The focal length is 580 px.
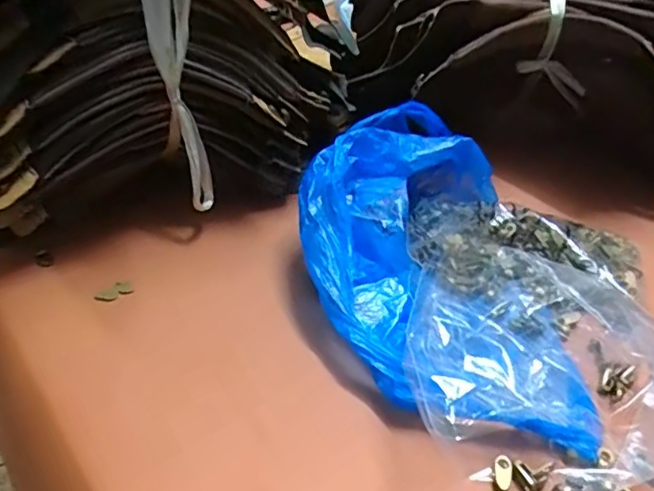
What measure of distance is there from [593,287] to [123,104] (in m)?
0.330

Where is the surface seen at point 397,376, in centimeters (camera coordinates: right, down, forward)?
(3.7, 6.9, 30.6)

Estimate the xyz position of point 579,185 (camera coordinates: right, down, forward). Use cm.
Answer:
(25.6, -6.1, 59.0)

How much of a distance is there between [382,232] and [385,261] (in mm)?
19

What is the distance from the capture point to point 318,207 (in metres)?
0.367

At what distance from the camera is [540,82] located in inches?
21.38

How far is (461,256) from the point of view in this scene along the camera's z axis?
0.410m

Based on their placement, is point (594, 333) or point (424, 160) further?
point (424, 160)

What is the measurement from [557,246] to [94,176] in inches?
12.69

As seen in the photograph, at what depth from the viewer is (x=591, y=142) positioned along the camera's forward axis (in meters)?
0.566

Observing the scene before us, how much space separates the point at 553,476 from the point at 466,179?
237 millimetres

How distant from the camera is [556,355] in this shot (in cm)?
35.4

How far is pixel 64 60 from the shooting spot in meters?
0.345

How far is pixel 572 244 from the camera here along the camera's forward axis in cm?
39.2

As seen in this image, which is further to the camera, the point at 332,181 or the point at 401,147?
the point at 401,147

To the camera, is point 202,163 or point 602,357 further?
point 202,163

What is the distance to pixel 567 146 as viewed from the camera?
575 mm

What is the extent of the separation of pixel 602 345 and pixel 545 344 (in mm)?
34

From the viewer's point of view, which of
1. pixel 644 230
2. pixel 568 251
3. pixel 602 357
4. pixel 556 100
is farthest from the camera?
pixel 556 100

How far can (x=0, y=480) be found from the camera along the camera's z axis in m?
1.116

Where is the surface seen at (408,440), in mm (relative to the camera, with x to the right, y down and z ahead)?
(43, 102, 303)

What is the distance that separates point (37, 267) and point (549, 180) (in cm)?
47.6

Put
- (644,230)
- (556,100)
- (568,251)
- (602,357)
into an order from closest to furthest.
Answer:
(602,357) < (568,251) < (644,230) < (556,100)
